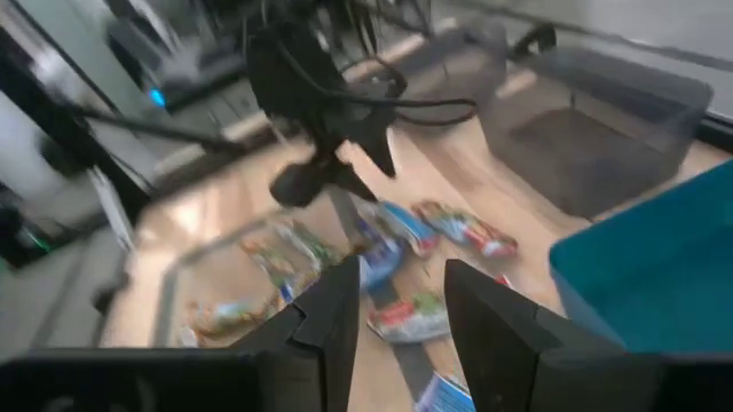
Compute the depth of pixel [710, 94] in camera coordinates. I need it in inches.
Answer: It's 12.0 inches away.
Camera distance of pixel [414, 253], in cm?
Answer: I'd say 40.4 centimeters.
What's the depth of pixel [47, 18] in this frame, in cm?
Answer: 338.4 centimeters or so.
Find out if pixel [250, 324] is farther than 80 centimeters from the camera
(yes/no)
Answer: no
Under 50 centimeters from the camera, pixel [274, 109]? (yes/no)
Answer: yes
